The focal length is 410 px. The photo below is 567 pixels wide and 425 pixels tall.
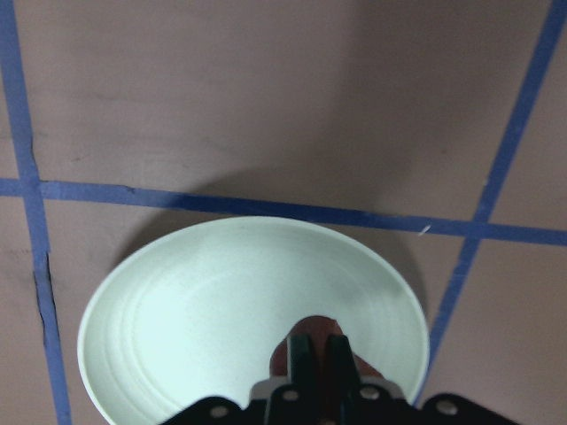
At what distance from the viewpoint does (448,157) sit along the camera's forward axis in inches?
8.28

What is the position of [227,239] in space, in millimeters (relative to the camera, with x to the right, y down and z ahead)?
(-32, 15, 220)

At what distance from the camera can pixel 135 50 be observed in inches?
7.21

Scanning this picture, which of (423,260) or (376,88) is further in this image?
(423,260)

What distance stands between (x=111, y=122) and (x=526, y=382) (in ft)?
1.02

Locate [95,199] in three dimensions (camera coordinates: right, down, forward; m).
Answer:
(-0.100, -0.006, 0.214)

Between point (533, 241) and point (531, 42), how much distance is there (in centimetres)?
11.0

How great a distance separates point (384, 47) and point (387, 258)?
0.375 ft

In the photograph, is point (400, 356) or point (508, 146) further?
point (400, 356)

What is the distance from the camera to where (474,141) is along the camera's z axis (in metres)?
0.21

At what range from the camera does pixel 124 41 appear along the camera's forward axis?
18.1 cm

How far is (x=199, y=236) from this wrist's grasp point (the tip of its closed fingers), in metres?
0.09

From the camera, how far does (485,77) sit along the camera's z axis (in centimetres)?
19.4

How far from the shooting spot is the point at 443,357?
271mm

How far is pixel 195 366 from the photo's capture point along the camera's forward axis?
261 millimetres

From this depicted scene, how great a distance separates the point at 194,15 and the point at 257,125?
0.180ft

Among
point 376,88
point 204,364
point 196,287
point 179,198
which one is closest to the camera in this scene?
point 376,88

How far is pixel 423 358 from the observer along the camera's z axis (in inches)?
9.30

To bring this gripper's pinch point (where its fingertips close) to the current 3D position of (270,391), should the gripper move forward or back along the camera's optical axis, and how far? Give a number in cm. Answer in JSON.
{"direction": "back", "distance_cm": 3.9}

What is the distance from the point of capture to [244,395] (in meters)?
0.27

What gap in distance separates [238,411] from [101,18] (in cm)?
16.7

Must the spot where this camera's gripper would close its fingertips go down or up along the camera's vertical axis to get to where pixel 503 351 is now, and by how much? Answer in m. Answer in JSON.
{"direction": "down", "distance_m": 0.034}

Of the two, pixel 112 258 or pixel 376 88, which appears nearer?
pixel 376 88

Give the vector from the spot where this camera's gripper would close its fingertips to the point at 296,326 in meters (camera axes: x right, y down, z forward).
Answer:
(-0.008, -0.011, 0.008)

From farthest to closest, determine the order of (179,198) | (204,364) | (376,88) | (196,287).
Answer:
(204,364)
(196,287)
(179,198)
(376,88)

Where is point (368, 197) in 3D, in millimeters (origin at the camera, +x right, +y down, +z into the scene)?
(43, -7, 219)

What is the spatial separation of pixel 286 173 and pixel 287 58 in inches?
2.18
